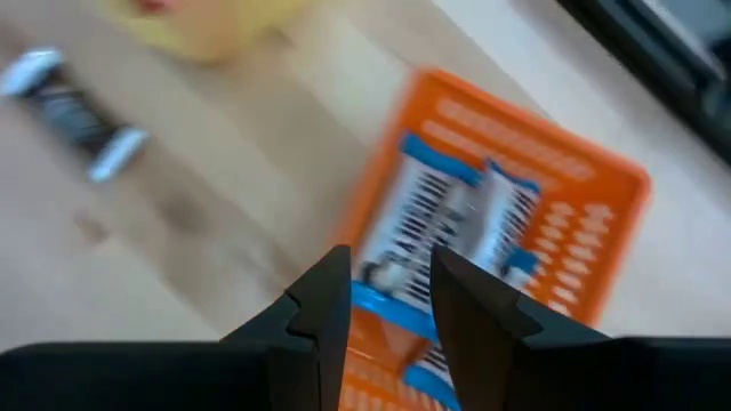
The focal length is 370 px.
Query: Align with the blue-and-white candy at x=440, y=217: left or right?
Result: Right.
